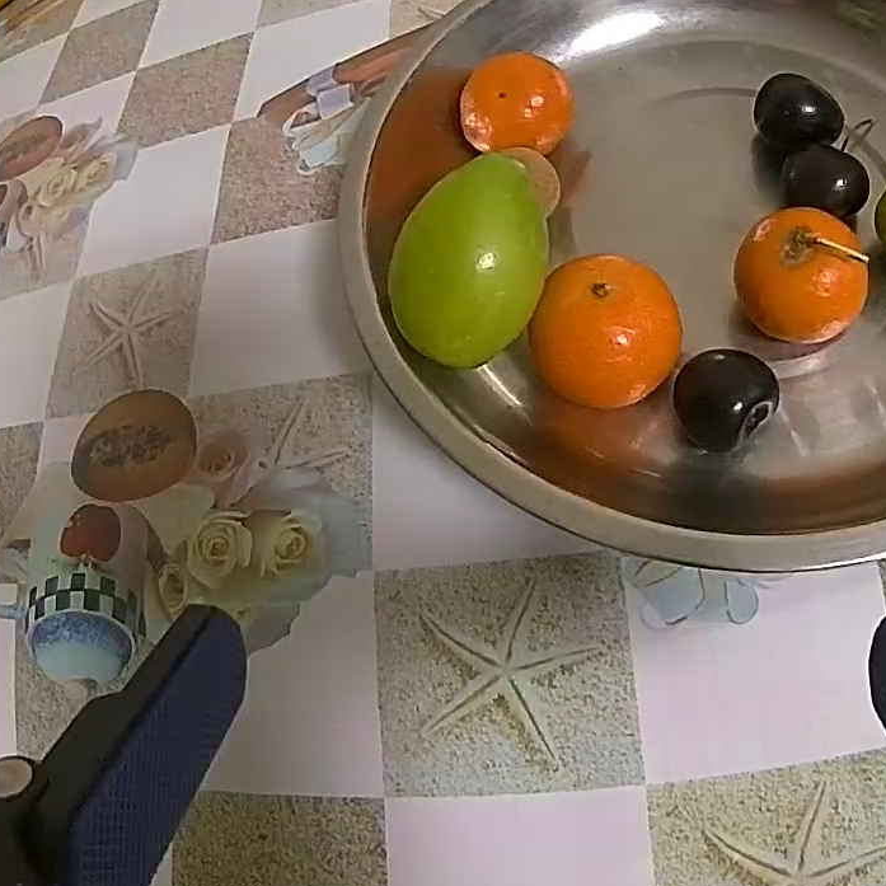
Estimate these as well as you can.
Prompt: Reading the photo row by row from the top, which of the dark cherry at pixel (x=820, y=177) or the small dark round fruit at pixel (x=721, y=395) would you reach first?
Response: The dark cherry

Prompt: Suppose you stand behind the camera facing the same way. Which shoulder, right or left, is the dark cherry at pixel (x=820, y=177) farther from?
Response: Left

